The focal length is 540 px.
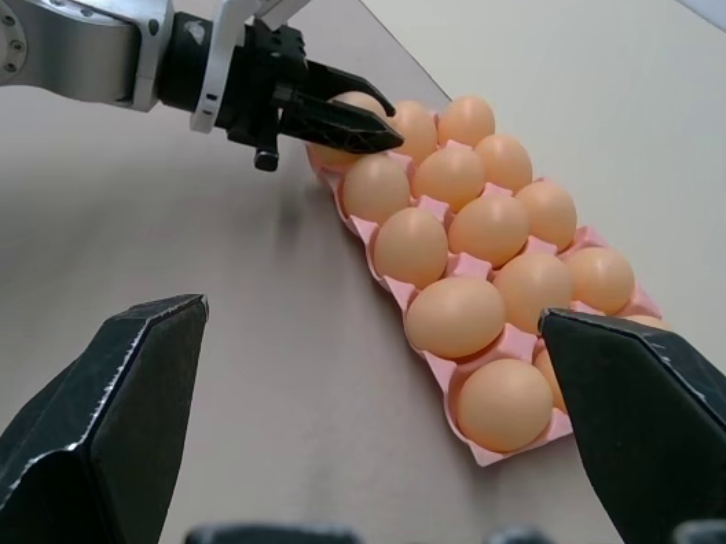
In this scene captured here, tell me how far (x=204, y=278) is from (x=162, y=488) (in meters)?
0.235

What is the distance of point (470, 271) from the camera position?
11.34 inches

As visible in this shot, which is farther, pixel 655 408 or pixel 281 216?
pixel 281 216

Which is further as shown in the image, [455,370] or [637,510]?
[455,370]

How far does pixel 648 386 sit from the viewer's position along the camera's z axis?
74 mm

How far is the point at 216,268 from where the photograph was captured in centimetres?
30.7

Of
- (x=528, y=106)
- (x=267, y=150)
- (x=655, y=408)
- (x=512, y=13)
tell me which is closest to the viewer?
(x=655, y=408)

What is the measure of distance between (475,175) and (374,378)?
134 mm

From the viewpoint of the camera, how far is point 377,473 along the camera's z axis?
9.75 inches

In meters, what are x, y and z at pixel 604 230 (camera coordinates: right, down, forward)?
(0.166, -0.029, 0.381)

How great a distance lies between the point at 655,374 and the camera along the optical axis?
72 millimetres

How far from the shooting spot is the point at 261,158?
29.7 cm

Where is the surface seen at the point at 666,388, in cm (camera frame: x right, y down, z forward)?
(3.9, 1.5, 7.0)

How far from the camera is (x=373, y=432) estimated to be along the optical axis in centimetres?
26.1

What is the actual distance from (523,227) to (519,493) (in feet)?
0.448

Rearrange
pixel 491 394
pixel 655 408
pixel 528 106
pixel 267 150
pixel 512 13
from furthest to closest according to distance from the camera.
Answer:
1. pixel 512 13
2. pixel 528 106
3. pixel 267 150
4. pixel 491 394
5. pixel 655 408

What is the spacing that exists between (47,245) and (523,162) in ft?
0.939

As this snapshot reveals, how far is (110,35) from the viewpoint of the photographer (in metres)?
0.242

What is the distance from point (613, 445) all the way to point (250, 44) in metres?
0.248

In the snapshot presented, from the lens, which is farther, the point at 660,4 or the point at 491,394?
the point at 660,4

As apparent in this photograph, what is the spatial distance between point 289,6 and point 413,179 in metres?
0.127

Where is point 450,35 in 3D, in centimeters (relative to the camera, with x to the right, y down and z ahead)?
(8.5, -23.1, 53.6)

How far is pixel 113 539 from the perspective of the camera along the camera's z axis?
0.061m
